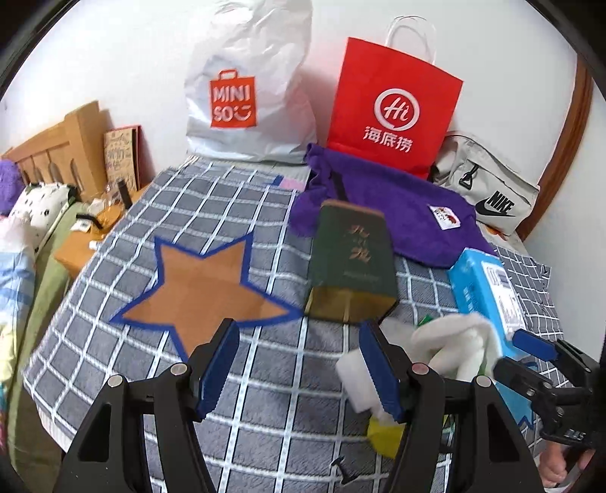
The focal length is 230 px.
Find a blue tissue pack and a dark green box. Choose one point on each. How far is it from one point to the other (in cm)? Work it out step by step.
Blue tissue pack: at (489, 288), depth ≈ 21.2 cm
Dark green box: at (349, 262), depth ≈ 19.7 cm
Offset in the image plane ≈ 19.0 cm
Depth offset = 21.2 - 19.7 = 1.5 cm
Distance = sqrt(offset in the image plane^2 + depth offset^2) = sqrt(19.0^2 + 1.5^2) = 19.1 cm
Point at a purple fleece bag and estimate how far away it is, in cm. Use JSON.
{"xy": [398, 212], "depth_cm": 36.1}
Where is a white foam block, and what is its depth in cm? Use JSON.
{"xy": [350, 379], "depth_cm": 16.3}
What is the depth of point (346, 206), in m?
0.252
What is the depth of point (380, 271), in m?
0.195
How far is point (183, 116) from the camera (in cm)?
47.5
